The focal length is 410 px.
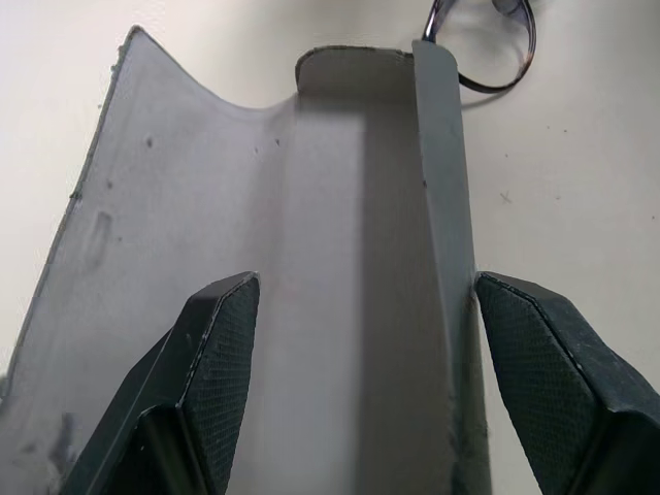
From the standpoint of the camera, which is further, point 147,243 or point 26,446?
point 147,243

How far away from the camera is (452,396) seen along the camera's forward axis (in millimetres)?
85

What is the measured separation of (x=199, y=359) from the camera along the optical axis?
6.4 centimetres

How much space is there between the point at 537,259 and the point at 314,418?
3.05 inches

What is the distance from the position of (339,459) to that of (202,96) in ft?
0.43

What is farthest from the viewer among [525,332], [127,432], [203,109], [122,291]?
[203,109]

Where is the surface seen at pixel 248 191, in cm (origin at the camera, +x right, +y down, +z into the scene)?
(-2.8, -1.9, 13.7)

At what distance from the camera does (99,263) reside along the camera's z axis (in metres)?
0.10

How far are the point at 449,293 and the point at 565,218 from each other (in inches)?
2.30

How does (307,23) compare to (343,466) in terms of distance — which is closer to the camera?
(343,466)

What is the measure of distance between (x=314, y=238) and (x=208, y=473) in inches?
2.93

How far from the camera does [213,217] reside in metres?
0.13

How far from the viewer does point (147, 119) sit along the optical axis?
0.416ft

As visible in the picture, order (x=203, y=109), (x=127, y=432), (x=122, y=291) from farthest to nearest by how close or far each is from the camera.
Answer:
(x=203, y=109) → (x=122, y=291) → (x=127, y=432)

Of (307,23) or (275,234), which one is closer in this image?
(275,234)

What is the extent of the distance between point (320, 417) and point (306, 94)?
11.3cm

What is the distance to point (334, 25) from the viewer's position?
0.17 metres

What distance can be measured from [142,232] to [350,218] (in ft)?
0.20

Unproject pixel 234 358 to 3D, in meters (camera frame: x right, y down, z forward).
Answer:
(-0.019, 0.021, 0.079)

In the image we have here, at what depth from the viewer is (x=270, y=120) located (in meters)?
0.15

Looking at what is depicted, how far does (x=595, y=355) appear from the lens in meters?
0.06

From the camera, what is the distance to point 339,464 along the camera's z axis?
0.316ft

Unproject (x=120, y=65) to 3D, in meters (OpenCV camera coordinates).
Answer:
(-0.063, -0.055, 0.121)
